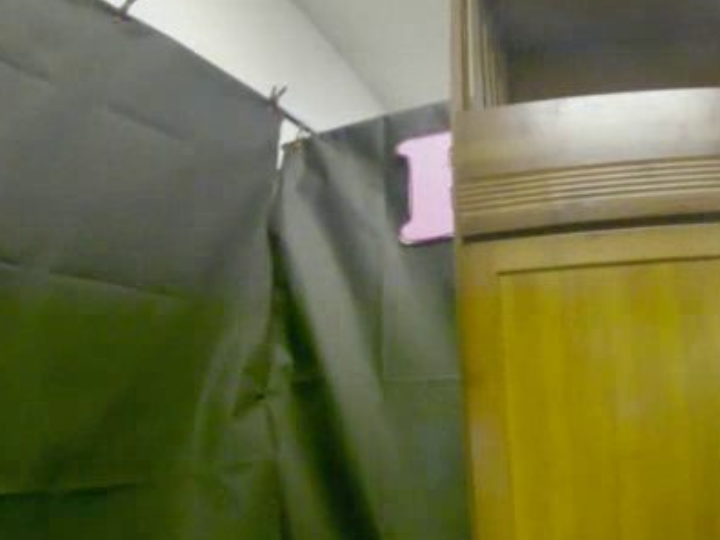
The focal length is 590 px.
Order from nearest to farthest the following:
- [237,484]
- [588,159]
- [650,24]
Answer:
[588,159]
[650,24]
[237,484]

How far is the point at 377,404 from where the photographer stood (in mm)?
1469

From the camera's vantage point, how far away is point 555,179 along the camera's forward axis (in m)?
0.512

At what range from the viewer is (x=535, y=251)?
48.8 cm

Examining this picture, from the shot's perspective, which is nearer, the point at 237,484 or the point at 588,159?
the point at 588,159

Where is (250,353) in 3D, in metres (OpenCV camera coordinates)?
(-0.307, 0.247, 1.569)

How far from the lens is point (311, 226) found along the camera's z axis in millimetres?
1731

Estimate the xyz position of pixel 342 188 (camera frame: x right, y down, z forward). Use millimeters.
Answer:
(-59, -279, 1747)

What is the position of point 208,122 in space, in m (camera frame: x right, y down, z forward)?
(-0.480, -0.517, 1.707)

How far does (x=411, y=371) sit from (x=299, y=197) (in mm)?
718

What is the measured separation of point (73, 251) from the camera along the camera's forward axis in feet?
3.979

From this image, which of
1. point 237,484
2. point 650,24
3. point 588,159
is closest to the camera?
point 588,159

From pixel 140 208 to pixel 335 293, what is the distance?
1.965ft

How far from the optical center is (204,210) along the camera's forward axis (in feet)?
5.236

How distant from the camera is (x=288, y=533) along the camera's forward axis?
1.443 metres

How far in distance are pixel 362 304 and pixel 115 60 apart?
1065 mm

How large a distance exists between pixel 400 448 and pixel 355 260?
23.42 inches

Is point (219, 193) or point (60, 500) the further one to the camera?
point (219, 193)

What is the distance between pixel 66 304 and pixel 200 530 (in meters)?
0.654

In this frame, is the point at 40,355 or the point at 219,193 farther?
the point at 219,193

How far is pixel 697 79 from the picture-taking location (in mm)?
977

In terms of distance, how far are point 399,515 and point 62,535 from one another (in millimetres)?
837

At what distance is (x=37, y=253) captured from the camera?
1132 millimetres
